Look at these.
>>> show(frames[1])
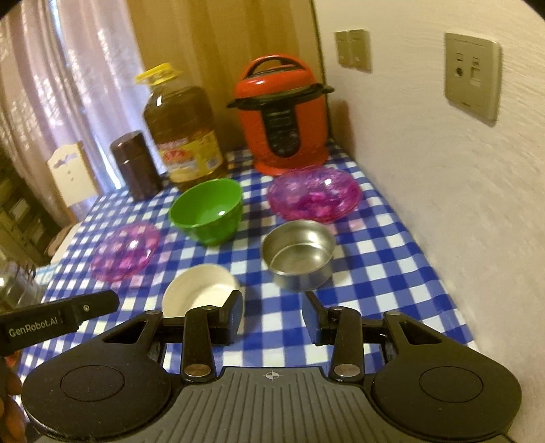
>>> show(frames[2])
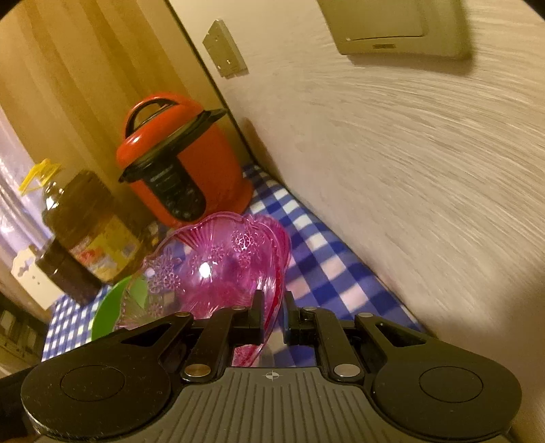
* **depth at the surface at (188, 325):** 8 centimeters
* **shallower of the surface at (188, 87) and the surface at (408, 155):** The surface at (408, 155)
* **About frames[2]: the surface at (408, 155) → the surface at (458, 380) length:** 12 centimeters
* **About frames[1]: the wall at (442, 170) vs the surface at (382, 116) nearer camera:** The wall at (442, 170)
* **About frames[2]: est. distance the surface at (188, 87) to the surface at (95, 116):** 24 centimeters
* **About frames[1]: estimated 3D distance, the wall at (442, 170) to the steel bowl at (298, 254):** 26 centimeters
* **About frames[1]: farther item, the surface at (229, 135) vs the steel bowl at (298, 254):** The surface at (229, 135)
